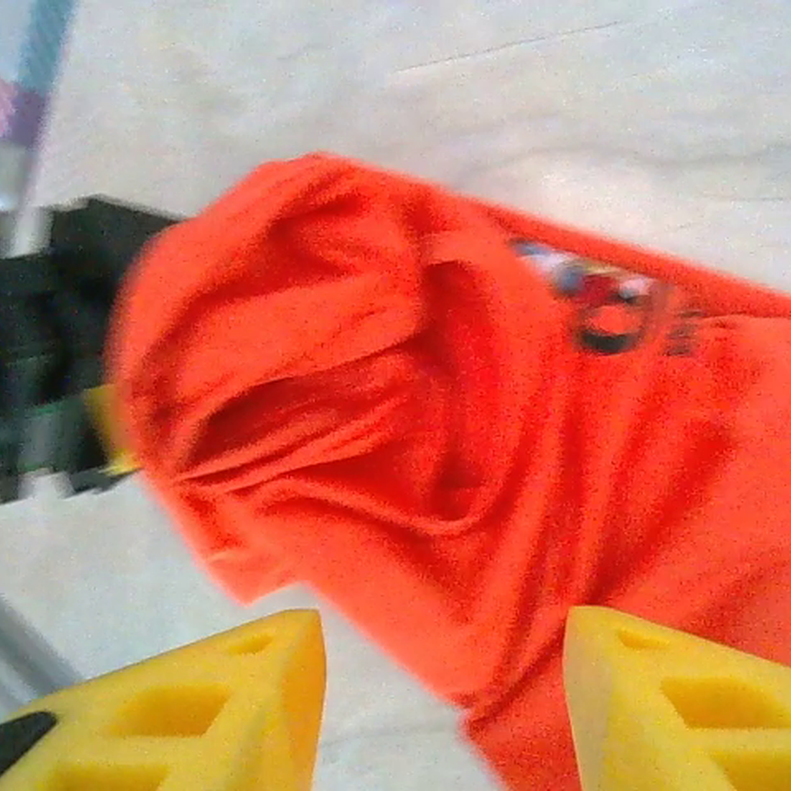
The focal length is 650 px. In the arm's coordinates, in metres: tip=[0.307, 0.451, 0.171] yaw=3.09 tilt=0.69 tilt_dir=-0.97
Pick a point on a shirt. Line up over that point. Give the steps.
Shirt: pixel (539, 445)
Spot straight below the gripper: (622, 532)
Error right in the image ≈ -0.023 m
Error up in the image ≈ 0.028 m
Image right, in the arm's axes = (cos(yaw), sin(yaw)) = (cos(3.09), sin(3.09)) = (-0.999, 0.052)
Image up, in the arm's axes = (-sin(yaw), cos(yaw)) = (-0.052, -0.999)
Move = error right × image right + error up × image up = -0.023 × (-0.999, 0.052) + 0.028 × (-0.052, -0.999) = (0.022, -0.029) m
New position = tip + move = (0.307, 0.451) + (0.022, -0.029) = (0.329, 0.422) m
Distance to move = √(0.022² + (-0.029)²) = 0.036 m
Already lined up (within 0.02 m)? 0.036 ≥ 0.02, so no
